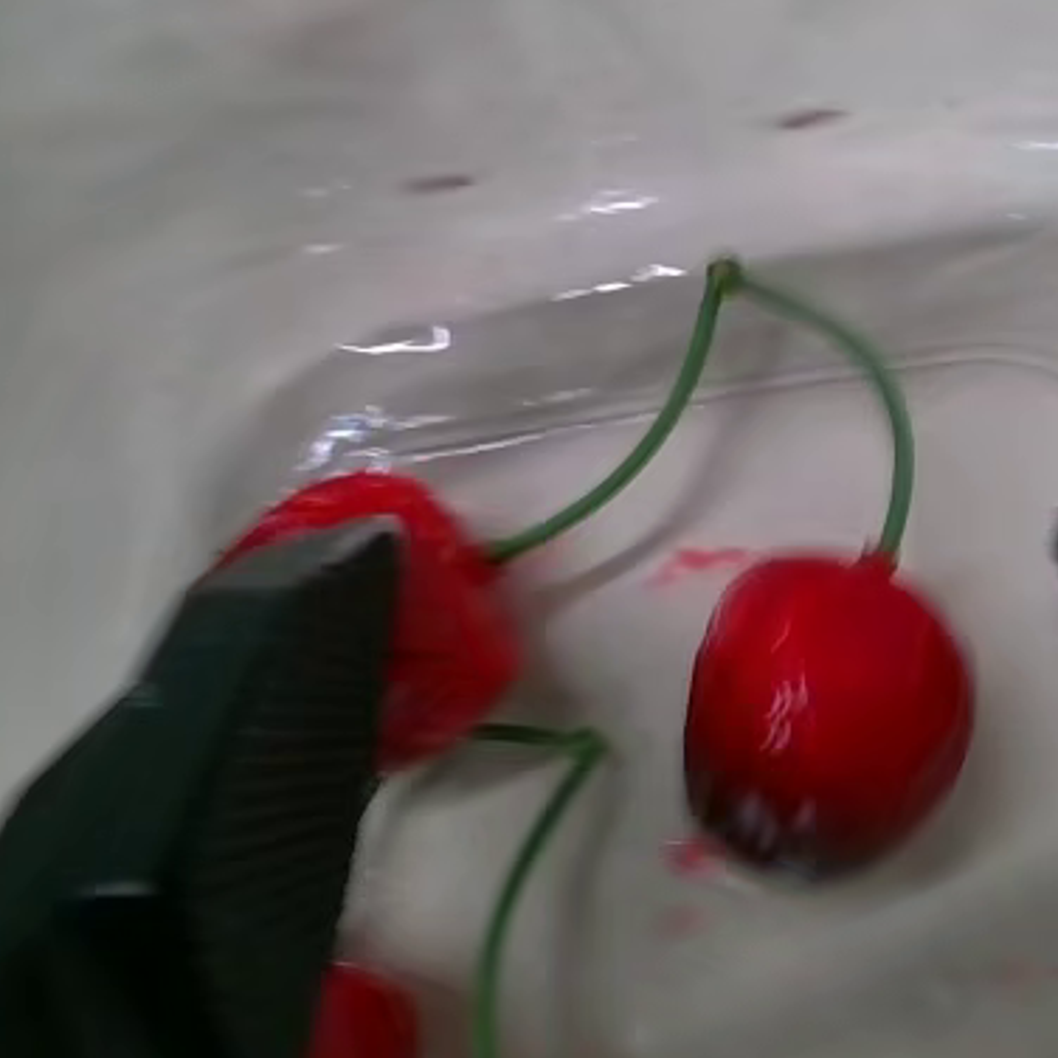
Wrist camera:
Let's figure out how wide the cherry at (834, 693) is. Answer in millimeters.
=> 25mm
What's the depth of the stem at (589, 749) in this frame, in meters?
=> 0.118m
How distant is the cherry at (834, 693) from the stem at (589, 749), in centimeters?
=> 3.6cm
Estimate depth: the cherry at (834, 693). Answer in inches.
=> 3.6in
